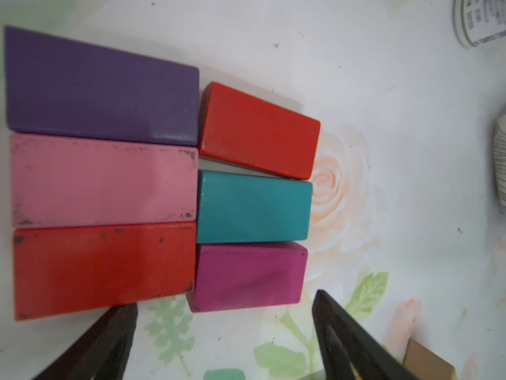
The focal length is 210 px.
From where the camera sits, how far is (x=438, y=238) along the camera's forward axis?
0.686 feet

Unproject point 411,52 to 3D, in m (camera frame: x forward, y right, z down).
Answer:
(0.164, 0.111, -0.092)

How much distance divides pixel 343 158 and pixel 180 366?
0.473 ft

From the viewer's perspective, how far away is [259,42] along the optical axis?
0.351ft

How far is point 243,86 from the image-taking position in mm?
106

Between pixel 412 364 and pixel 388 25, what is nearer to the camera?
pixel 388 25

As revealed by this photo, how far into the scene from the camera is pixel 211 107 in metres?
0.087

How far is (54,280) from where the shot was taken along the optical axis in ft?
0.207

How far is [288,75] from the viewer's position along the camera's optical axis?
11.8 cm

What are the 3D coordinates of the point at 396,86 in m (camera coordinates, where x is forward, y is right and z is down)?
(0.160, 0.099, -0.068)

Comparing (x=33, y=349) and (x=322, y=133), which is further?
(x=322, y=133)

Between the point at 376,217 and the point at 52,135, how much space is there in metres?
0.188

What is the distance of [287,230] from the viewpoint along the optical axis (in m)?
0.113

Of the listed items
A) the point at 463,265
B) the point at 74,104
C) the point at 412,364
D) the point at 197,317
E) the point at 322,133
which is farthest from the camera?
the point at 463,265

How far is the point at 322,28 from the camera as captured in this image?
124mm

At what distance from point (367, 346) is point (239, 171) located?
79mm

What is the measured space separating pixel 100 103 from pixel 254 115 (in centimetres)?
6.1

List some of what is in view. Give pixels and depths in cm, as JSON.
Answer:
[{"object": "magenta block", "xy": [248, 278], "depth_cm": 10.4}, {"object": "short red block", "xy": [258, 131], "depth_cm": 9.9}, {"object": "purple block", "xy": [101, 89], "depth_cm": 6.5}, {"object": "long red block", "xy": [101, 266], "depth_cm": 7.0}]
